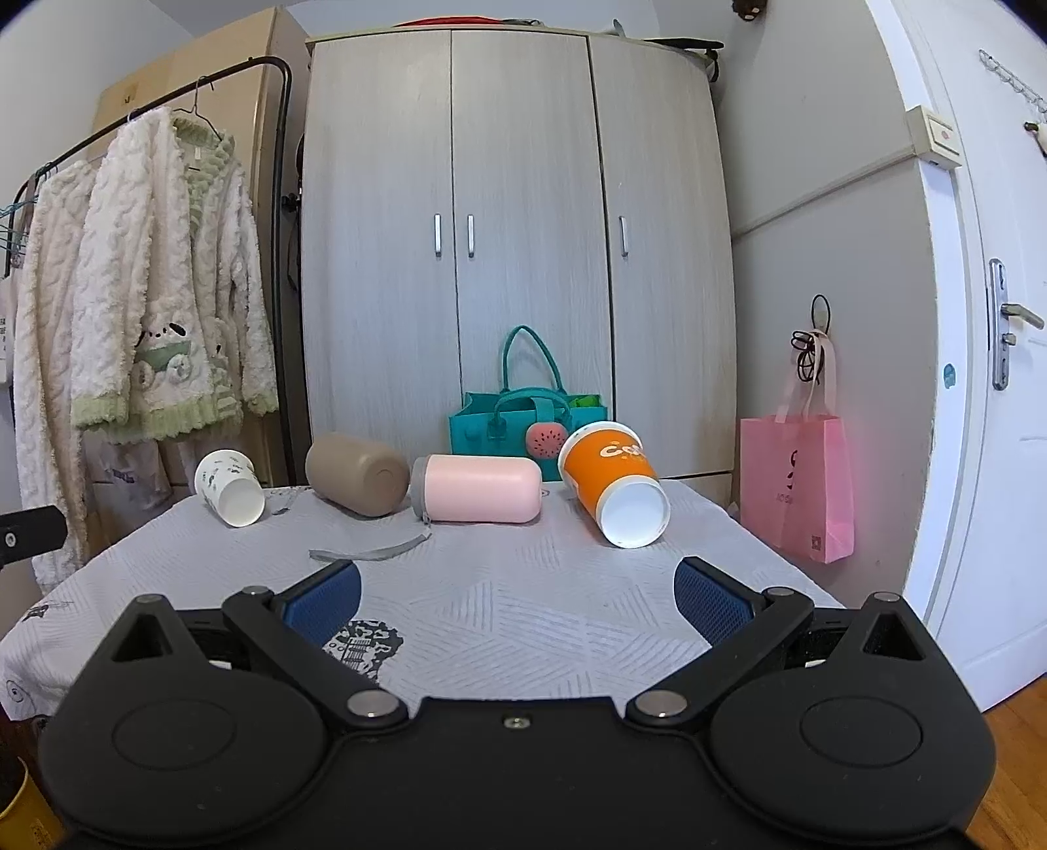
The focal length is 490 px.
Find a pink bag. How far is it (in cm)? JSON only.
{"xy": [796, 484], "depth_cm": 82.6}
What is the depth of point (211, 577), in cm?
31.8
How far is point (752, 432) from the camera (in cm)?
97.1
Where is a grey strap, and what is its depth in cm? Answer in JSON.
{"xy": [370, 553], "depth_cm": 36.5}
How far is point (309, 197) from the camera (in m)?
0.918
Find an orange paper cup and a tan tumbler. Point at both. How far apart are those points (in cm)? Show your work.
Orange paper cup: at (616, 481), depth ≈ 37.6 cm
Tan tumbler: at (357, 473), depth ≈ 43.6 cm
Difference across the image ≈ 22.6 cm
Depth difference = 43.6 - 37.6 = 6.0 cm
Total distance = √(difference across the image² + depth difference²) = √(22.6² + 6.0²) = 23.4 cm
